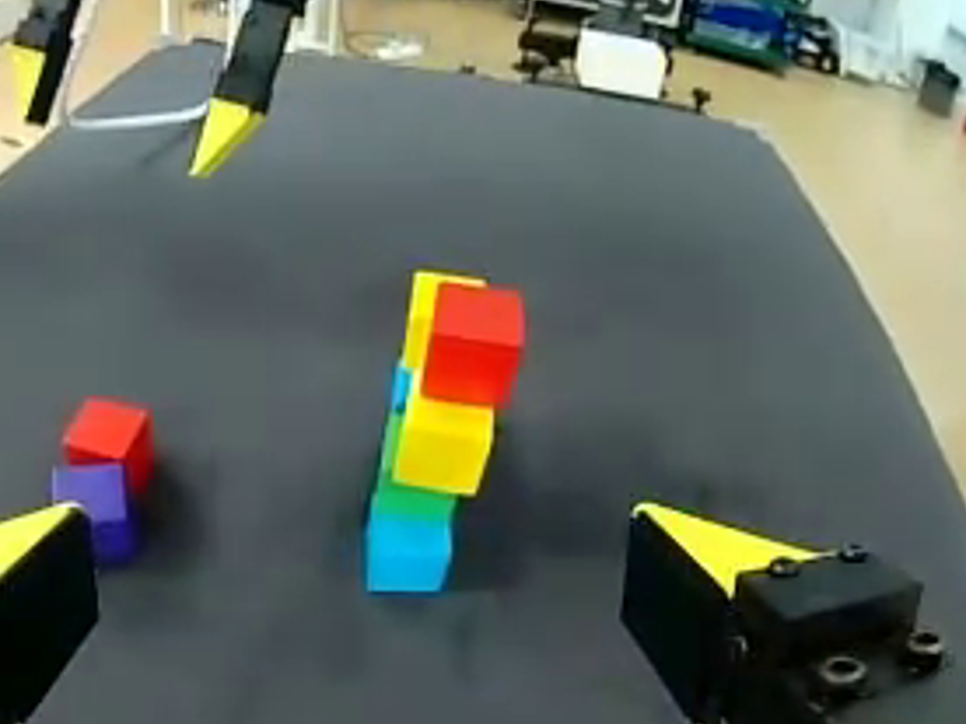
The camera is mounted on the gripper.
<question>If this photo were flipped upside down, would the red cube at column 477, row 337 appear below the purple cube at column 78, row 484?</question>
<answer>yes</answer>
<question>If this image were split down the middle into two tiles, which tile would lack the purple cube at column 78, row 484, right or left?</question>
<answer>right</answer>
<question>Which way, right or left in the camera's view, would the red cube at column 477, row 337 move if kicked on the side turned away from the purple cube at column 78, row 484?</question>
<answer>left</answer>
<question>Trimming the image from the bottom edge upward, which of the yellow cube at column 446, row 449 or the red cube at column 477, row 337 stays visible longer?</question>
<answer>the red cube</answer>
